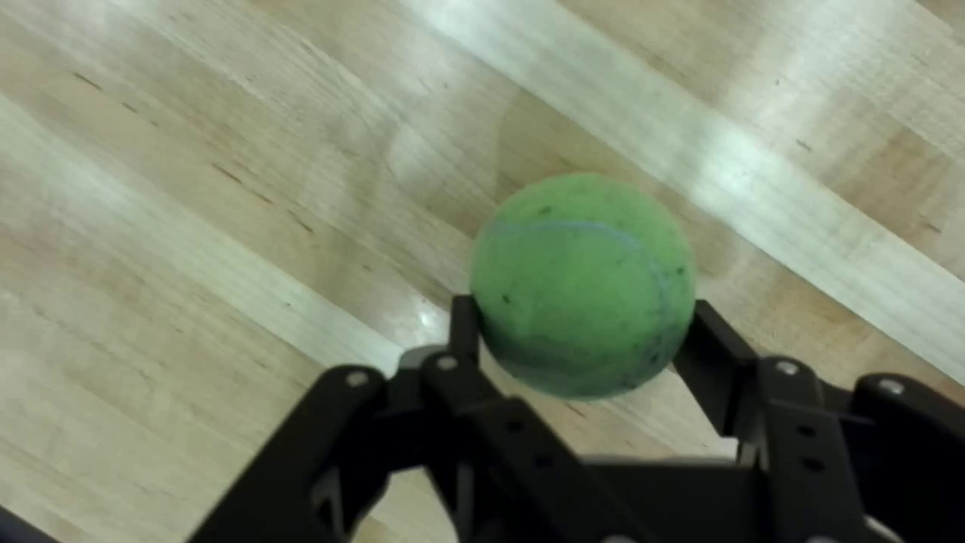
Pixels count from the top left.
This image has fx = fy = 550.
the green tennis ball width, estimated:
57 millimeters.
